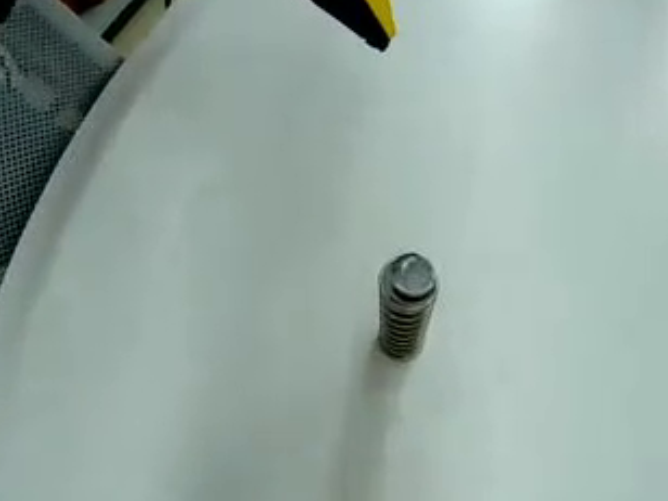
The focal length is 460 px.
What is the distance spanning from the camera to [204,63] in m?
0.25

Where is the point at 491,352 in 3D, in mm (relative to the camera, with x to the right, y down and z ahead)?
(58, 36, 159)

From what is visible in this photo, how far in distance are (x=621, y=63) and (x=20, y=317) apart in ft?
1.20

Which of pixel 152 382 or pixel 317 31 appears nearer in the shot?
pixel 152 382

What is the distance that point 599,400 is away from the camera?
0.484 ft

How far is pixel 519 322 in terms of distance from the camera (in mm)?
164

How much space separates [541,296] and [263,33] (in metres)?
0.21

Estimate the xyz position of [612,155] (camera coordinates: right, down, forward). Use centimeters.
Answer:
(13.9, -5.6, 20.1)

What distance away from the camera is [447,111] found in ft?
0.71

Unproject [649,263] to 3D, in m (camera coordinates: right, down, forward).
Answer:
(0.140, -0.002, 0.172)

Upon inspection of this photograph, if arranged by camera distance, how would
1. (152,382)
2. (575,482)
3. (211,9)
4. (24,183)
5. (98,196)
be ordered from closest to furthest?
(575,482) < (152,382) < (98,196) < (24,183) < (211,9)

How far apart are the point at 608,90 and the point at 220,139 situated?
215 mm

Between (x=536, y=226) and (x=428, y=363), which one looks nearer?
(x=428, y=363)

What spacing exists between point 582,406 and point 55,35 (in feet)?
1.12

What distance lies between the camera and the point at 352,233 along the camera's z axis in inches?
7.33

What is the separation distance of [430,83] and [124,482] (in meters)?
0.23

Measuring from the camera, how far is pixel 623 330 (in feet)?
0.52

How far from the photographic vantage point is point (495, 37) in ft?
0.80

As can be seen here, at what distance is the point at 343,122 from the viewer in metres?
0.21

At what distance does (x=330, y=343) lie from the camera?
165 mm

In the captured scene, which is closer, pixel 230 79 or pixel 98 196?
pixel 98 196

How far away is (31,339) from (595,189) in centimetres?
27.0

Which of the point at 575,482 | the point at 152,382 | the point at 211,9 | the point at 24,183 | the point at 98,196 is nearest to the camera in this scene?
the point at 575,482
